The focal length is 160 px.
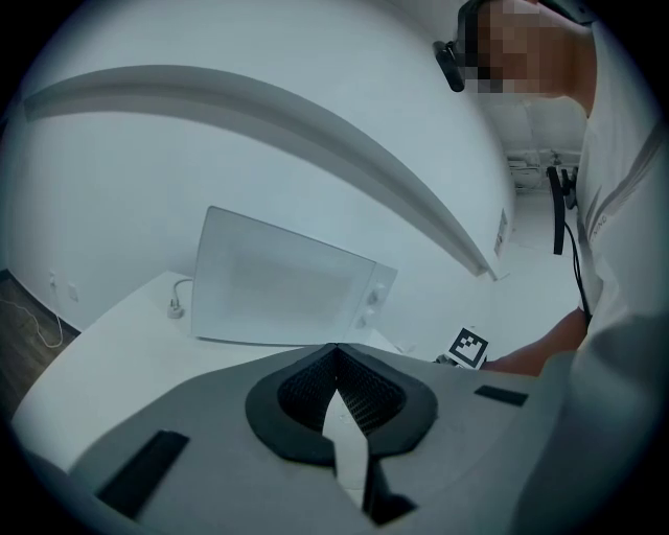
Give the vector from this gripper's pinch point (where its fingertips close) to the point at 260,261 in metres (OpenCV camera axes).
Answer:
(-0.136, -0.062, 0.145)

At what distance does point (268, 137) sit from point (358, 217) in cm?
55.1

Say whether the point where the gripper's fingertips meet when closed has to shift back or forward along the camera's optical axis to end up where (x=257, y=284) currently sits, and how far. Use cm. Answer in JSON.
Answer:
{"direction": "forward", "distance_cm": 15.4}

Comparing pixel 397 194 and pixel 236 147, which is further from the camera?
pixel 397 194

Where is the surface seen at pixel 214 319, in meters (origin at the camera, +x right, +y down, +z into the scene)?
(-0.223, 0.097, 0.242)

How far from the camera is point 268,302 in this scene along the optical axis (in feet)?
0.928

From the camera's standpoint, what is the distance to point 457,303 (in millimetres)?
1535

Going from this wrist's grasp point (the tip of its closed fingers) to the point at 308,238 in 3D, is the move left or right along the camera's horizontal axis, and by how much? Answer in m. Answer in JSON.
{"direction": "left", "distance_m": 0.057}

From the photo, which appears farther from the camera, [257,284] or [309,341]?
[309,341]

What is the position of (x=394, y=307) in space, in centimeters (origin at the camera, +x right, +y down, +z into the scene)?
(41.5, 28.9, 105.4)

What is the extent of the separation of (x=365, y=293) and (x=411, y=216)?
2.513ft

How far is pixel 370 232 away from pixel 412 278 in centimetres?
50.7

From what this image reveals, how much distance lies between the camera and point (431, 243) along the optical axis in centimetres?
106.1

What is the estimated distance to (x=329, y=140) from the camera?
2.005 ft

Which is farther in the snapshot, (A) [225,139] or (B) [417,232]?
(B) [417,232]

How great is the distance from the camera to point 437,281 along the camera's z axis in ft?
3.994

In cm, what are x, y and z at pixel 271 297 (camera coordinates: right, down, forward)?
(-12.2, 5.8, 28.3)

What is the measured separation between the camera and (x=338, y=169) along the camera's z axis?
26.36 inches

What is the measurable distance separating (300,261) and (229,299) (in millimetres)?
147

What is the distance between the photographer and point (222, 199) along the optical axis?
0.513m

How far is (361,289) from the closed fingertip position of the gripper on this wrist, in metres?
0.278

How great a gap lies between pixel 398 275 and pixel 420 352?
3.631 feet

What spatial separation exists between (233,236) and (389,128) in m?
0.760

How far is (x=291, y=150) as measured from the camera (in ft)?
1.864

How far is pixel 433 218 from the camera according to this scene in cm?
100.7

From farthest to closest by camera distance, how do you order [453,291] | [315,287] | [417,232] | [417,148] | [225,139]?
[453,291], [417,232], [417,148], [225,139], [315,287]

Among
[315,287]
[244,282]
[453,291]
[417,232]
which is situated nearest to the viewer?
[244,282]
